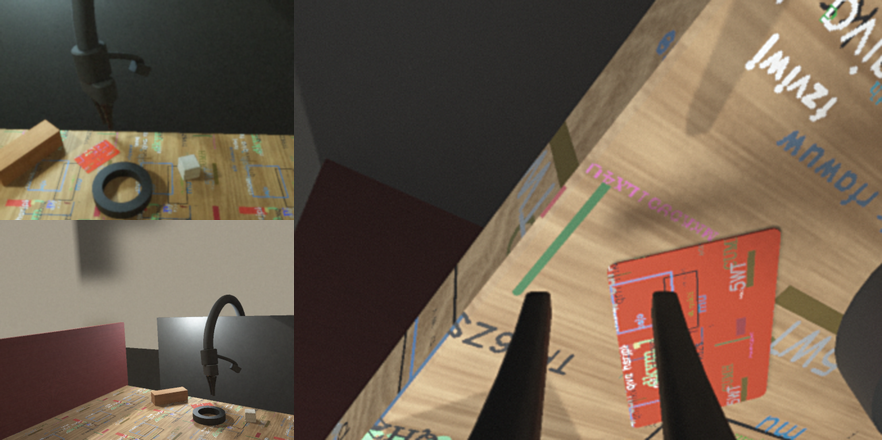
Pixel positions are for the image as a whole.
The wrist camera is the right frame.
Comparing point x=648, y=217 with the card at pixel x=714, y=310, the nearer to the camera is point x=648, y=217.
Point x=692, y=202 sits 15.4cm from the camera.
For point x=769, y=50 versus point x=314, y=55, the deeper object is point x=314, y=55.
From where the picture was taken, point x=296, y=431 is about 56.4cm away.
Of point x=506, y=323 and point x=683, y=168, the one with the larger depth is point x=506, y=323.
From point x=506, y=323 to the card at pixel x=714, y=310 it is 6.8cm.
